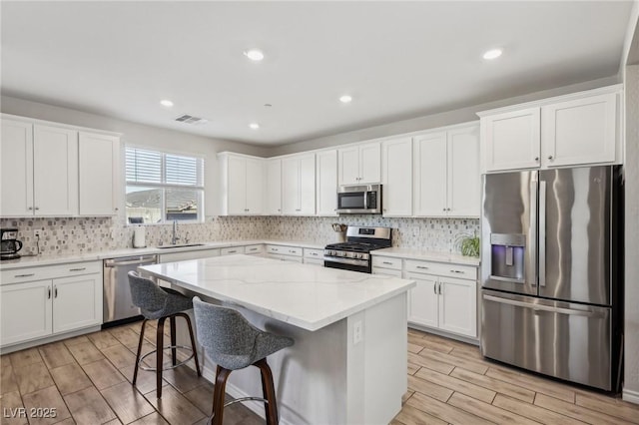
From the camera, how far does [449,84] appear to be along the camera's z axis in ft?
10.5

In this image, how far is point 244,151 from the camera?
609 cm

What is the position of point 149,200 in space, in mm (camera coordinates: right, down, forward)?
(-2582, -189, 4820)

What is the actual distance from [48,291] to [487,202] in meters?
4.63

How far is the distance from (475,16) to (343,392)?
2.44m

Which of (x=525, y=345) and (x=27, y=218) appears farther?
(x=27, y=218)

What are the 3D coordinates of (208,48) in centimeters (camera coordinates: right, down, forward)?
(-86, -127, 246)

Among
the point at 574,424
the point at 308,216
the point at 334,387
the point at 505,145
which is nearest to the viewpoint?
the point at 334,387

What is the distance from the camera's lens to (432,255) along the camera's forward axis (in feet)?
12.2

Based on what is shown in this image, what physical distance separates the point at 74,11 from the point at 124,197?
300 centimetres

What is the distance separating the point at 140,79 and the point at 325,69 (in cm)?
178

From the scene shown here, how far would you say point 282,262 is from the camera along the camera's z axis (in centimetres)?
304

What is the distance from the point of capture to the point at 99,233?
4250 mm

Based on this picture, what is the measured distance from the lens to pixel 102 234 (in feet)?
14.0

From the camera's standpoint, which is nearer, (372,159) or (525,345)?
(525,345)

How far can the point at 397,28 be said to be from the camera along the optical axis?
7.22 ft

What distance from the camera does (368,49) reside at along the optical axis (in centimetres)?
249

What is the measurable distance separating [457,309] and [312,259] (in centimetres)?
225

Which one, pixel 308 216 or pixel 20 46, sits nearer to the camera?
pixel 20 46

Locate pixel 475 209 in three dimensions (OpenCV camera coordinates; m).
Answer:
(1.78, -0.04, 3.62)

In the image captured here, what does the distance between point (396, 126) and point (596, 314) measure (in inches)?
123

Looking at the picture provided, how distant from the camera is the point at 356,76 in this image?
3000 mm

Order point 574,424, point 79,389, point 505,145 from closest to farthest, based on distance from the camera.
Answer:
point 574,424
point 79,389
point 505,145
